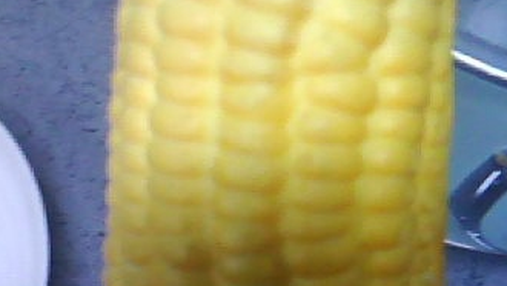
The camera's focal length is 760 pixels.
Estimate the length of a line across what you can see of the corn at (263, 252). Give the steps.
Actual size ≈ 4.1 cm
Edge pixels: (106, 247), (442, 258)
Size in the image = √((442 − 106)² + (258 − 247)²) = 336 px
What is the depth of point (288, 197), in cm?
8.1
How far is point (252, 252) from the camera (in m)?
0.082
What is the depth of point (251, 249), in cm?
8.2
